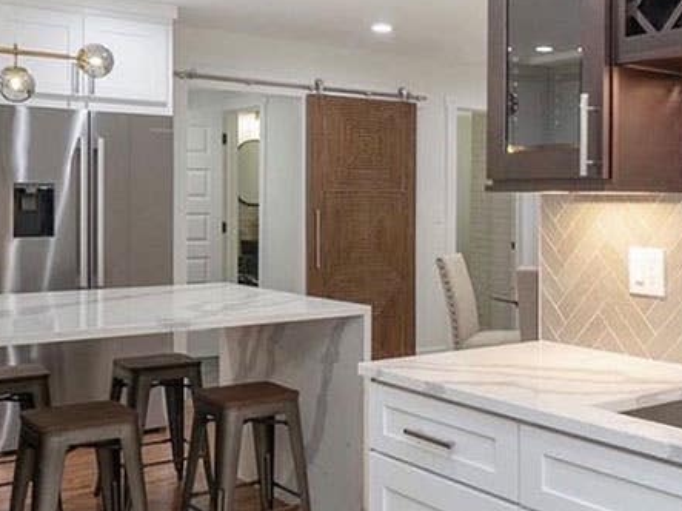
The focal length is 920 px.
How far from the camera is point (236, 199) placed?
7.21 m

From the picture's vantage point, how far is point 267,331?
4.00 metres

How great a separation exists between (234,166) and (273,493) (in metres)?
3.95

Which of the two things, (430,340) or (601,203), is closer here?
(601,203)

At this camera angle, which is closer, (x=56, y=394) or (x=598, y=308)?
(x=598, y=308)

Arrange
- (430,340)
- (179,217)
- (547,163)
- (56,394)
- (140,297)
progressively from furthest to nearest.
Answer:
(430,340) → (179,217) → (56,394) → (140,297) → (547,163)

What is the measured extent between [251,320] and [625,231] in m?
1.36

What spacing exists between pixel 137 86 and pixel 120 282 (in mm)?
1114

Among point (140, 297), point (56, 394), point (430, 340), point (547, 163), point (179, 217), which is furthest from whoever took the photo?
point (430, 340)

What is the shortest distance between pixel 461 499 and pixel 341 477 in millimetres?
1624

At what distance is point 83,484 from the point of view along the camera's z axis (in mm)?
4299

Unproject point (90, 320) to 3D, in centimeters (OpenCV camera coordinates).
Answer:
(-81, 21, 311)

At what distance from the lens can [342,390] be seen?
363cm

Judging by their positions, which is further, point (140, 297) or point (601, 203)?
point (140, 297)

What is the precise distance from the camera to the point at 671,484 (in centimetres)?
161

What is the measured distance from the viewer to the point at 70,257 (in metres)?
5.07

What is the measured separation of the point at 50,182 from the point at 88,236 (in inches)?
13.7

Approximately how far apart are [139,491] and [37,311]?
0.76 metres

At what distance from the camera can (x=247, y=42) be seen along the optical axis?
6304 mm

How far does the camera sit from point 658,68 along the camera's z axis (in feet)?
7.18

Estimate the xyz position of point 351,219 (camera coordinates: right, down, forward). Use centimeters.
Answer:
(9, -27, 676)

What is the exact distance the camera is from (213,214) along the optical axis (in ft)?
22.8

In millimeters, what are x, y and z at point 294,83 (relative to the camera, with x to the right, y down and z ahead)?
(-316, -1222, 6511)
